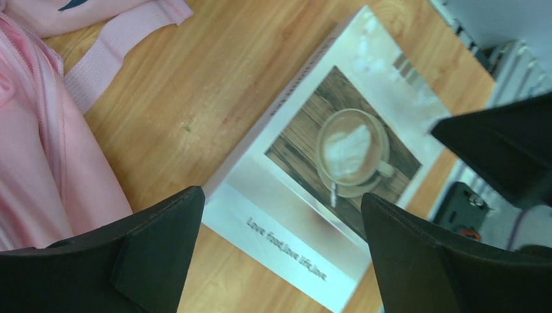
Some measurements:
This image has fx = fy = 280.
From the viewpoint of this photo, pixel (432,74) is 32.2 cm away.
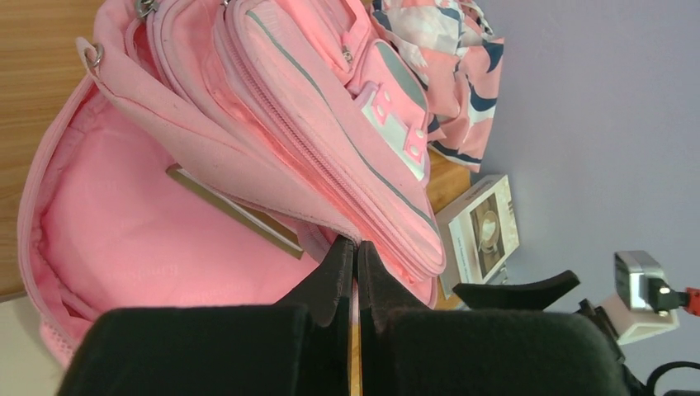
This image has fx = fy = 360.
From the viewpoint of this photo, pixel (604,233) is 61.1 cm away.
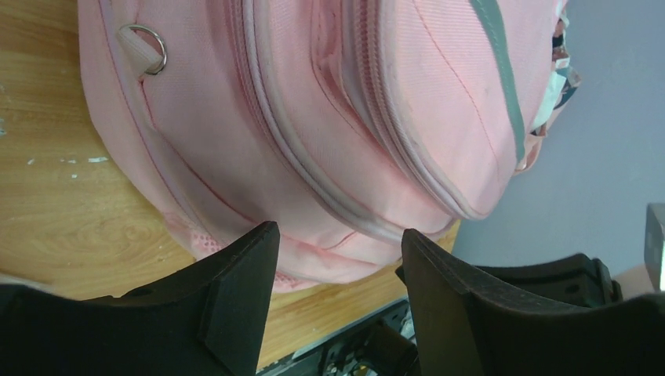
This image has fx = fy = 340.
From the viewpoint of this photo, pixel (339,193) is 14.4 cm away.
